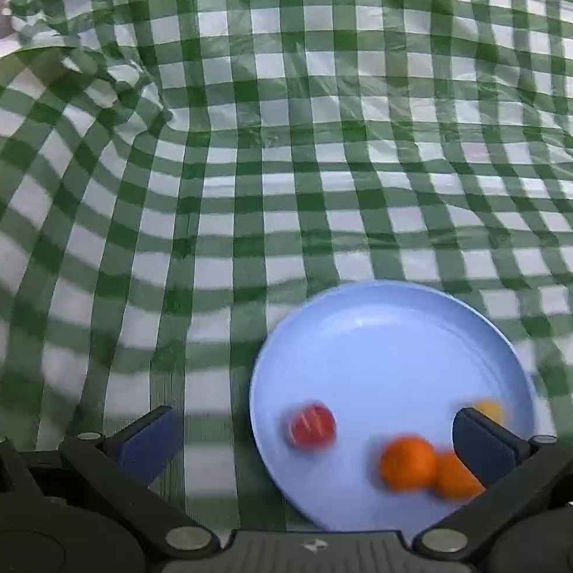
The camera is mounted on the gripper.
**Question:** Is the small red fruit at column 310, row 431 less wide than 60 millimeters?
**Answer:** yes

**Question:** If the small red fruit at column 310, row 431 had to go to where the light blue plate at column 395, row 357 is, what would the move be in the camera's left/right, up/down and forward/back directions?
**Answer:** right 62 millimeters; up 40 millimeters; forward 56 millimeters

